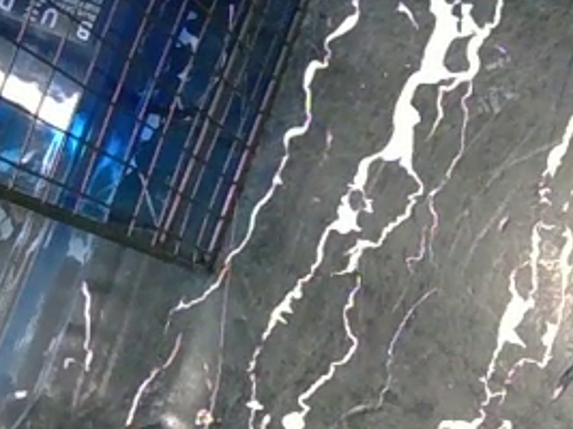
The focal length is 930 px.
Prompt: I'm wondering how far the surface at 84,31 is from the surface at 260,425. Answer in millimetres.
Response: around 132 millimetres

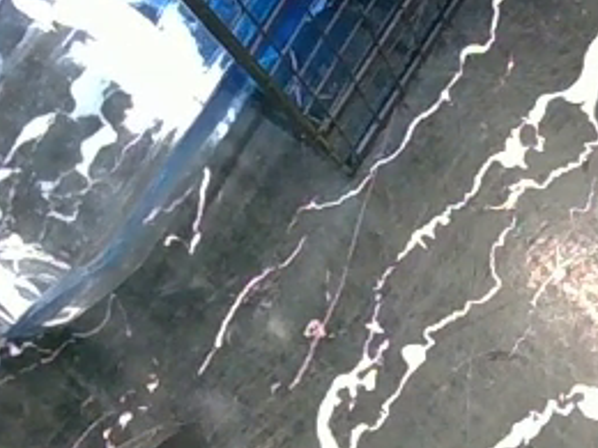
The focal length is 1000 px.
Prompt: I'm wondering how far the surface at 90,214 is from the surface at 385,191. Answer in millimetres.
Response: around 94 millimetres

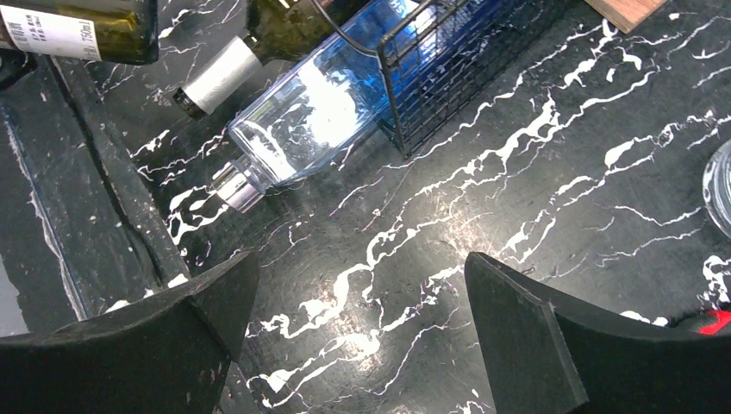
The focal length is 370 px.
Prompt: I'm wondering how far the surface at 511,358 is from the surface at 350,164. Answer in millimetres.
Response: around 232 millimetres

